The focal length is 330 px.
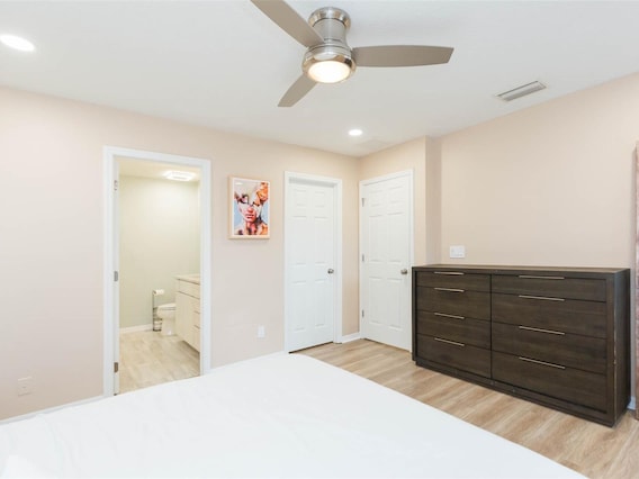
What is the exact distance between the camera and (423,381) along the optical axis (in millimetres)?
3033

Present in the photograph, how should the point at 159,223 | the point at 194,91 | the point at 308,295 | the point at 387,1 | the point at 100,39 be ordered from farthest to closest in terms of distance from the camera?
the point at 159,223
the point at 308,295
the point at 194,91
the point at 100,39
the point at 387,1

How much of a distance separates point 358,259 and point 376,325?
3.03 feet

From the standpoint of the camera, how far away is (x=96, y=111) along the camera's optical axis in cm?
289

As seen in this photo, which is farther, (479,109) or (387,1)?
(479,109)

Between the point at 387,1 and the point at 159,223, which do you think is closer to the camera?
the point at 387,1

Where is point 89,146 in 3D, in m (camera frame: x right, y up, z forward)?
(-1.94, 0.79, 2.86)

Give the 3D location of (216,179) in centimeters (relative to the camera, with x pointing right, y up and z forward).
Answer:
(-107, 63, 349)

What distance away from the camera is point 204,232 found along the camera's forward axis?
3393 millimetres

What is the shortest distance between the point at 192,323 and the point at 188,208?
2.55 m

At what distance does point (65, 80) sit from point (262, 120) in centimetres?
152

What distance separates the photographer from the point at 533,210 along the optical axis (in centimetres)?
296

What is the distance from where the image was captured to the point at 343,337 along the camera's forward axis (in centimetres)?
438

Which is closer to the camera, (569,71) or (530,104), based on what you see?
(569,71)

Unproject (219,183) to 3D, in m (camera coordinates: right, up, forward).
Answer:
(-1.04, 0.59, 3.50)

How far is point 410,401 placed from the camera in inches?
53.3

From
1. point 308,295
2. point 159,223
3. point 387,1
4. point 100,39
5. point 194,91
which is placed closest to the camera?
point 387,1

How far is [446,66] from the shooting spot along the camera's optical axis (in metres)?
2.27

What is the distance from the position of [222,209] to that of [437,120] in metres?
2.41

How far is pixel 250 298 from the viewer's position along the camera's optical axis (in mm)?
3671

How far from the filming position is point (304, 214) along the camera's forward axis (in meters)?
4.16

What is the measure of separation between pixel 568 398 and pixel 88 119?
4389 millimetres

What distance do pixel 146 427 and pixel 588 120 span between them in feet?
11.7
